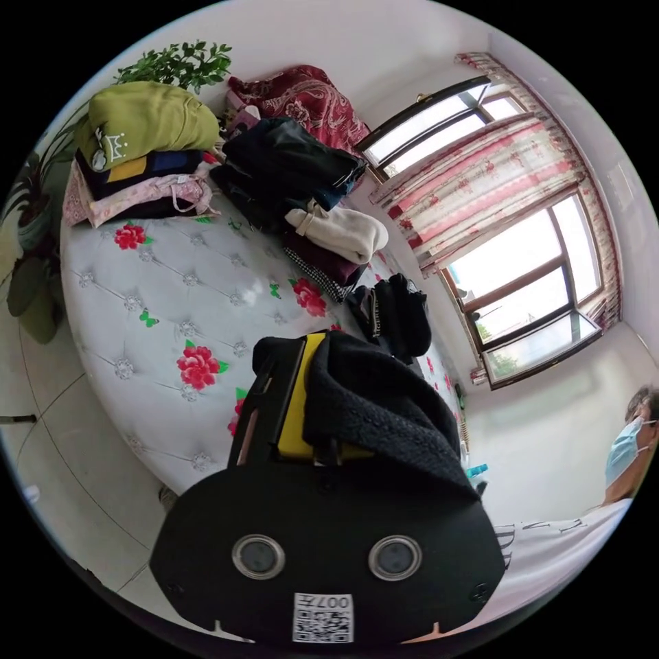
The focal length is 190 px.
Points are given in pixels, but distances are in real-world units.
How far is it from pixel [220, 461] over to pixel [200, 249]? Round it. 45 centimeters
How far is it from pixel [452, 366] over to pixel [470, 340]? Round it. 38 centimeters
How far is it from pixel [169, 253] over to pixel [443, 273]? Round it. 210 centimeters
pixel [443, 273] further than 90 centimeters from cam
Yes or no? Yes
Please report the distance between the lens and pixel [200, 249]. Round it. 37 centimeters
